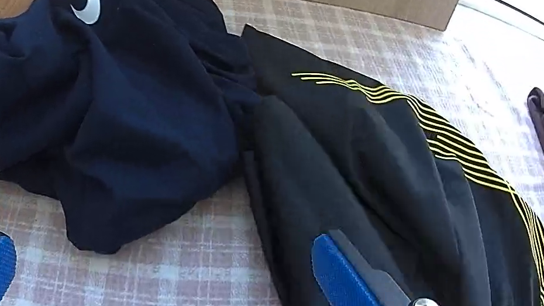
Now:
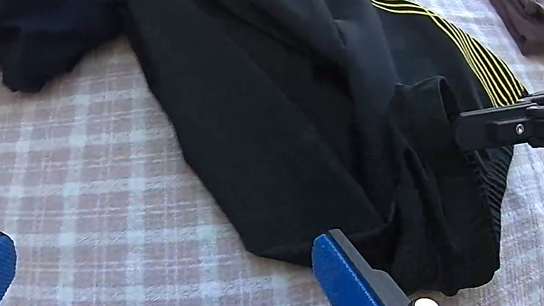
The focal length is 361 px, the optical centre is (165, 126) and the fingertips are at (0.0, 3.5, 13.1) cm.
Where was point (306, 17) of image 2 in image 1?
[427, 205]
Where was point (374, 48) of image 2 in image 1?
[474, 242]
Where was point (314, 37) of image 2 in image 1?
[431, 231]
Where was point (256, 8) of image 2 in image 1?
[375, 182]
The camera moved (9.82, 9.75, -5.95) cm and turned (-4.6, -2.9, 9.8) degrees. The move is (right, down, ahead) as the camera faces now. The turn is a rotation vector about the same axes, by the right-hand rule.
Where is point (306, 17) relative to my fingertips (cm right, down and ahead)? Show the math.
In image 1: (427, 205)
Lens distortion: too large to triangulate
Depth ≈ 26.7 cm
Right of the camera ≈ 11.5 cm
Down from the camera ≈ -8.8 cm
Offset = (right, down, depth) - fingertips = (11.5, -8.8, 26.7) - (0.0, 3.5, 13.1) = (11.5, -12.3, 13.6) cm
Between the fingers? no
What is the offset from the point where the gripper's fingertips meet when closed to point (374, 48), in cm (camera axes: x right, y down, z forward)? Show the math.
In image 1: (474, 242)
Lens distortion: too large to triangulate
Depth ≈ 25.1 cm
Right of the camera ≈ 16.9 cm
Down from the camera ≈ -6.3 cm
Offset = (right, down, depth) - fingertips = (16.9, -6.3, 25.1) - (0.0, 3.5, 13.1) = (16.9, -9.8, 12.0) cm
Between the fingers? no
